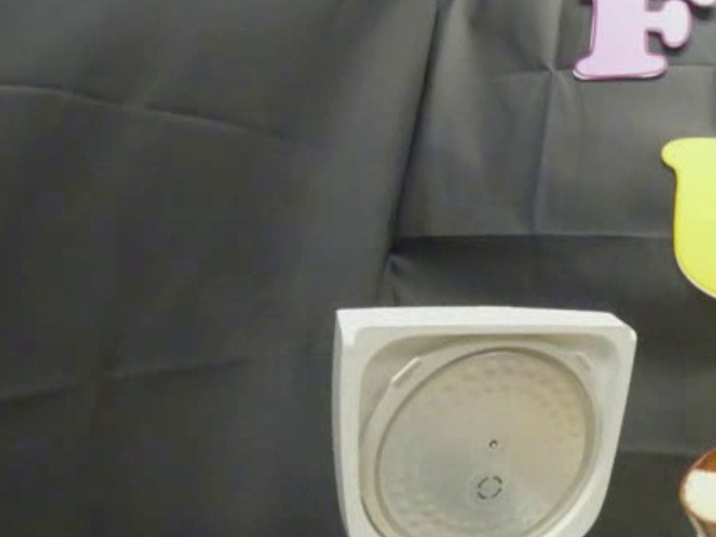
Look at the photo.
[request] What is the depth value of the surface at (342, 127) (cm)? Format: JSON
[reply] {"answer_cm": 103.4}
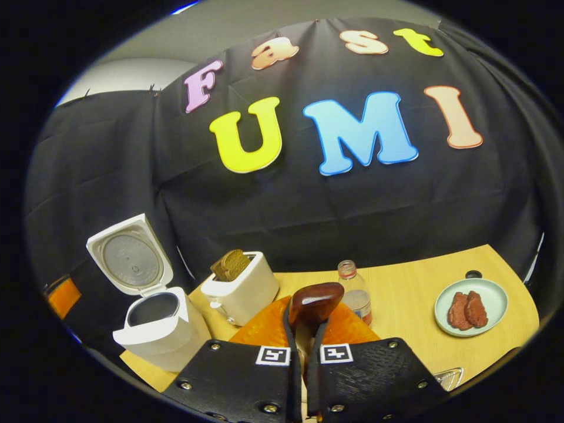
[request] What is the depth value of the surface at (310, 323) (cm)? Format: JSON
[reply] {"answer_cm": 8.9}
